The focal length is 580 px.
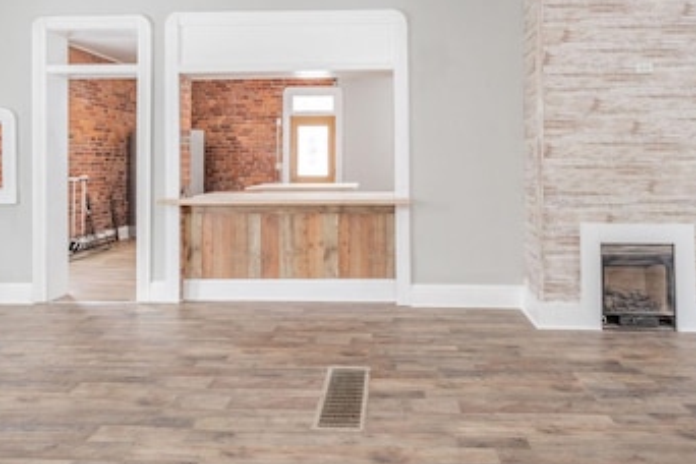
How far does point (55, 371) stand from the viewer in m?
3.69

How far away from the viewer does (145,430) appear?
2879 mm

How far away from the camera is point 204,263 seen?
547cm

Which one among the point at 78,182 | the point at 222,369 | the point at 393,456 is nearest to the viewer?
the point at 393,456

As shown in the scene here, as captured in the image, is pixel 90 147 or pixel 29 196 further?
pixel 90 147

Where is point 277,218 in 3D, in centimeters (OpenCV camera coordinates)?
(-63, -14, 539)

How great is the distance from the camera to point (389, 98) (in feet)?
25.6

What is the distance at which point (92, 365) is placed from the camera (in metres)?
3.79

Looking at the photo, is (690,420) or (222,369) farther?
(222,369)

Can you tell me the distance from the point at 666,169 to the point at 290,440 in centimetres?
337

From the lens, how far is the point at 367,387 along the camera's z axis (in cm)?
335

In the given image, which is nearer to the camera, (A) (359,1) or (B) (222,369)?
(B) (222,369)

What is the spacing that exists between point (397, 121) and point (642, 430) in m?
3.07

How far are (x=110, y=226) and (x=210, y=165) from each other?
180 cm

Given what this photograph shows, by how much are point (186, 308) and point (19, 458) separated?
255cm

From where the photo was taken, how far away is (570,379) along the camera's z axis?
343cm

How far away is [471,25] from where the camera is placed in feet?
15.8

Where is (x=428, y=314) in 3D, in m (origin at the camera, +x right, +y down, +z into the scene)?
(0.67, 0.65, 4.87)

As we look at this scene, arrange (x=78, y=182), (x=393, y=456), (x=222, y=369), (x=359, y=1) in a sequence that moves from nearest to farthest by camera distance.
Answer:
(x=393, y=456)
(x=222, y=369)
(x=359, y=1)
(x=78, y=182)

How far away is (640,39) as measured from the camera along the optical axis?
419 cm

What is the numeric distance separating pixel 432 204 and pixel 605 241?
1.41 m

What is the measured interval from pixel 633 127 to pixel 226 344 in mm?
3356

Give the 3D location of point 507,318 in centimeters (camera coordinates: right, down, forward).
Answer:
(128, 66, 471)
